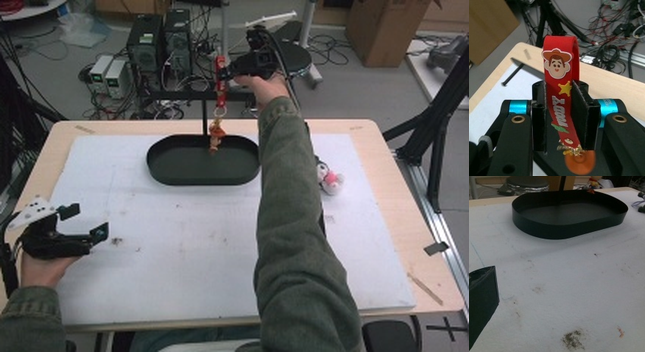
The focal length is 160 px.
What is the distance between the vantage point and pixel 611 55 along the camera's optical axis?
3.869 feet

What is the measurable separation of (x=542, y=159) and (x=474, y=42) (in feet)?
5.681

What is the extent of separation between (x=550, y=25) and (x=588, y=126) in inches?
53.45

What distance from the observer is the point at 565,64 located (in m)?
0.101

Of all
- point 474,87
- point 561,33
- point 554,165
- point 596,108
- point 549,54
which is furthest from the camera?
point 474,87

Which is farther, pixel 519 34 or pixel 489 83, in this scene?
pixel 519 34

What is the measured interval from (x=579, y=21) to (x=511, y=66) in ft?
3.920

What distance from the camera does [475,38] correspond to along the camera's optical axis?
1.661 meters

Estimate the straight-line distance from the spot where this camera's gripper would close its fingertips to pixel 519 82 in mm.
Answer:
396

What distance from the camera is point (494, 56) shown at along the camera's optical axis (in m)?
1.789

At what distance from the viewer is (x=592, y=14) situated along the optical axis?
4.993ft

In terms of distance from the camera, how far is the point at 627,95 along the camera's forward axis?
0.370 metres

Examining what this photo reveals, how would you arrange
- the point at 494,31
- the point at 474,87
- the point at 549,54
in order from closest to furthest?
the point at 549,54
the point at 474,87
the point at 494,31

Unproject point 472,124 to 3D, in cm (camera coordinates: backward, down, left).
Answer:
(-47.8, 11.4, 26.7)

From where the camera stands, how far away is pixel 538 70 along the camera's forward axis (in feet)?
1.612

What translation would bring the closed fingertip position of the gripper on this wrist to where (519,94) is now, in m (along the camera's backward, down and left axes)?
(-0.354, 0.012, 0.111)

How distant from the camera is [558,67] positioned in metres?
0.105

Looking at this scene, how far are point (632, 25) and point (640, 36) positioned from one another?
4.69 inches

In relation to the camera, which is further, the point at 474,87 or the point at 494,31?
the point at 494,31

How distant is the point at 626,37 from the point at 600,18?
0.350m

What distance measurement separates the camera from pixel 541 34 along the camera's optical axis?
4.297 feet

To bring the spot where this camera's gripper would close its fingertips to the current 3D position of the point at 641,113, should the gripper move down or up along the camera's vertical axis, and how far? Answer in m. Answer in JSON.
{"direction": "down", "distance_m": 0.045}

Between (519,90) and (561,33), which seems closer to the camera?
(519,90)

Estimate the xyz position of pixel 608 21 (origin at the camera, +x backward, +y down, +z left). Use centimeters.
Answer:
(-137.6, -55.7, -42.8)

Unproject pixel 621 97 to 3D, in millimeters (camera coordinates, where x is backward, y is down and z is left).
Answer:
(-372, 22, -144)

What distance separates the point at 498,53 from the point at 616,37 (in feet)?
4.091

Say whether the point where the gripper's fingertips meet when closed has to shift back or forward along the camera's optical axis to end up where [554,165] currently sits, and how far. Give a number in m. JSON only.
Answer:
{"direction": "forward", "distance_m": 0.216}
